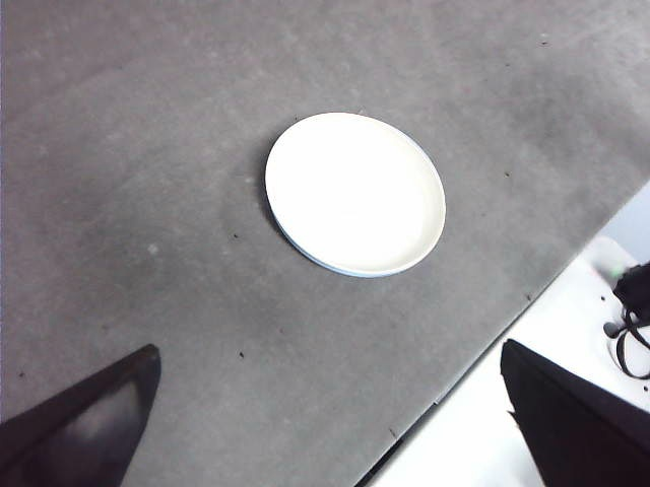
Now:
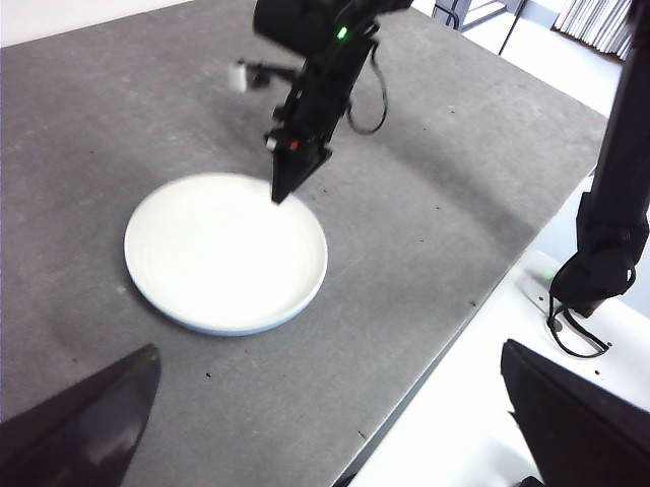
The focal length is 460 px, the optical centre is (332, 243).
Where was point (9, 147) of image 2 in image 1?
[29, 54]
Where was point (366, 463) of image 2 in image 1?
[393, 462]
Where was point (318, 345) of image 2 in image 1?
[357, 331]
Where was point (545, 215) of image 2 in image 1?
[626, 194]
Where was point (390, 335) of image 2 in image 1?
[434, 326]
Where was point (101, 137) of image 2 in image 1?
[132, 47]
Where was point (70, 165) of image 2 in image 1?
[98, 84]
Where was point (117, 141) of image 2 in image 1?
[150, 54]
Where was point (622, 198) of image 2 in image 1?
out of view
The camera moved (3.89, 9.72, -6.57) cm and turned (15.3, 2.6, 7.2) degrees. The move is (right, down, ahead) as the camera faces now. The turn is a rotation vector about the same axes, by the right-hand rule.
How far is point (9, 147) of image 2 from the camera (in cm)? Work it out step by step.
Match in image 1: (29, 54)
Lens distortion: small
With the camera's turn undone = (29, 54) rotated by (-15.3, -2.6, -7.2) degrees = (4, 221)
Disparity in y = 221 − 147 = 74 px
Pixels from centre = 221 − 243 = -22 px
Depth = (focal length × move down − pixels from centre × move ahead) / disparity = (460 × 9.72 − (-22) × (-6.57)) / 74 = (4471.2 − 144.54) / 74 = 4326.66 / 74 = 58.5 cm
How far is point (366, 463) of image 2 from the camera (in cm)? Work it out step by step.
Match in image 1: (393, 462)
Lens distortion: small
With the camera's turn undone = (393, 462) rotated by (-15.3, -2.6, -7.2) degrees = (422, 626)
Disparity in y = 626 − 463 = 163 px
Pixels from centre = 626 − 243 = 383 px
Depth = (focal length × move down − pixels from centre × move ahead) / disparity = (460 × 9.72 − 383 × (-6.57)) / 163 = (4471.2 − (-2516.31)) / 163 = 6987.51 / 163 = 42.9 cm
